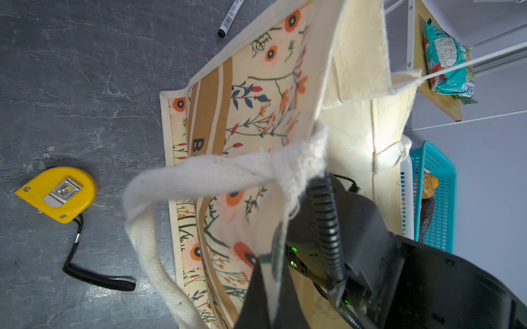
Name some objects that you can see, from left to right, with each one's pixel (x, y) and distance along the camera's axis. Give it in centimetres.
1. yellow tape measure: [61, 193], 22.0 cm
2. black marker pen: [224, 27], 34.4 cm
3. blue plastic basket: [440, 235], 62.7 cm
4. teal snack bag: [442, 51], 38.8 cm
5. wooden shelf: [451, 105], 48.2 cm

